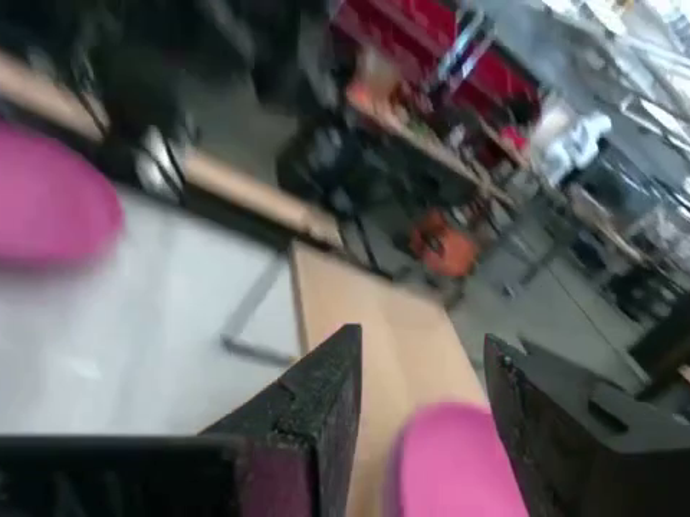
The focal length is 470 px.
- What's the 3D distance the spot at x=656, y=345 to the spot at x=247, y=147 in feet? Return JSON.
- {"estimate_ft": 10.5}
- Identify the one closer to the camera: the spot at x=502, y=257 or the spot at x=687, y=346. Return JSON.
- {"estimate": "spot at x=687, y=346"}
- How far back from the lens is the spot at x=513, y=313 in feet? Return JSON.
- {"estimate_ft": 11.2}
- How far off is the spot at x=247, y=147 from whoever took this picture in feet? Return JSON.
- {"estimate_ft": 9.7}
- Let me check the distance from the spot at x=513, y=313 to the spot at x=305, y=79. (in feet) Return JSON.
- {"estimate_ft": 11.3}
